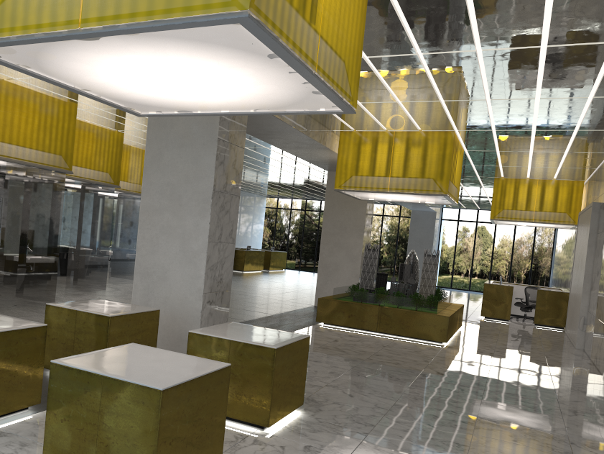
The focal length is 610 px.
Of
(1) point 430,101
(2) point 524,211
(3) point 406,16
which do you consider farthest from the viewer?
(2) point 524,211

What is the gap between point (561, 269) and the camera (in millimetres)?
36494

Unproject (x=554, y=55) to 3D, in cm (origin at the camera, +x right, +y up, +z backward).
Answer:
(389, 274, -1132)

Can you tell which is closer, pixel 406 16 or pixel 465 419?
pixel 406 16

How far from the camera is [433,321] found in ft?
61.3

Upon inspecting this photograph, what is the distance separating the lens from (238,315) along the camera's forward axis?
19484 millimetres

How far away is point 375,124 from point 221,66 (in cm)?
1236

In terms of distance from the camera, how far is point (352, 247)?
2509 cm

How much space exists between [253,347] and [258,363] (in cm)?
22

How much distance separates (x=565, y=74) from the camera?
1246cm

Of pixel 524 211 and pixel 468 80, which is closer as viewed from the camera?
pixel 468 80

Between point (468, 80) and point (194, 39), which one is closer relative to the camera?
point (194, 39)

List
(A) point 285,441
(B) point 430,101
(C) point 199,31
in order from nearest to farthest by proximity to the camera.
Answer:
(C) point 199,31
(A) point 285,441
(B) point 430,101

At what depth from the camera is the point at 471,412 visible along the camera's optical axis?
36.4ft

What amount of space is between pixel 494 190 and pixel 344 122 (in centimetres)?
1251

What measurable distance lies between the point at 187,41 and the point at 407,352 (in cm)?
1287

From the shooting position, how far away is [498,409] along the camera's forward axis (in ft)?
38.1

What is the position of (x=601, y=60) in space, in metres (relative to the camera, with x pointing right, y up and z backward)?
(4.63, 2.66, -11.55)

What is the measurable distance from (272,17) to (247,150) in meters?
19.8

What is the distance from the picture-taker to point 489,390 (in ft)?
43.3

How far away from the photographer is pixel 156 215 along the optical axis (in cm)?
1215

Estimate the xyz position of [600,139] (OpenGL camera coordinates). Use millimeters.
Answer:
(7475, 2246, -18601)

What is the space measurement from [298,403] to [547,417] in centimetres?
467
